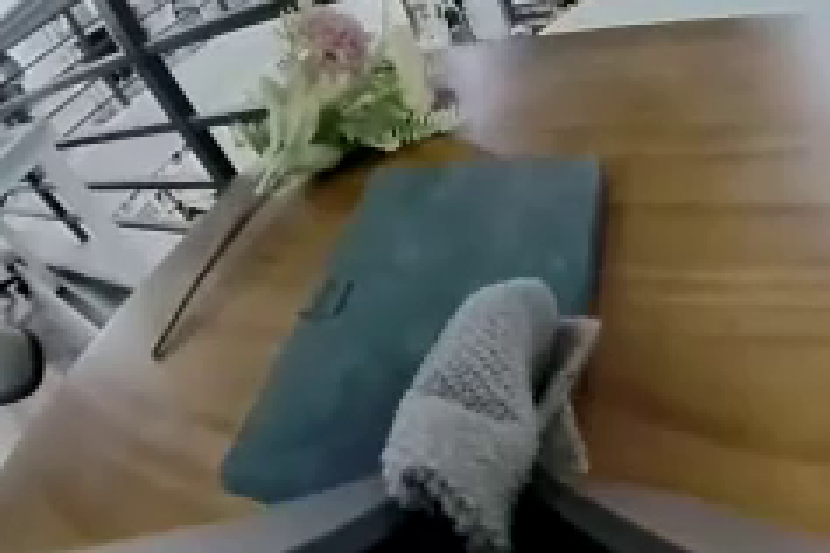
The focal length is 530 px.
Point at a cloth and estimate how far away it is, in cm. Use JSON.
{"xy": [488, 393], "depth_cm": 10.3}
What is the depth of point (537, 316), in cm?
12.0
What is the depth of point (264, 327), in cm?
29.1
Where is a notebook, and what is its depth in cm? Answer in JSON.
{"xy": [429, 302], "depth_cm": 24.0}
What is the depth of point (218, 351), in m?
0.29
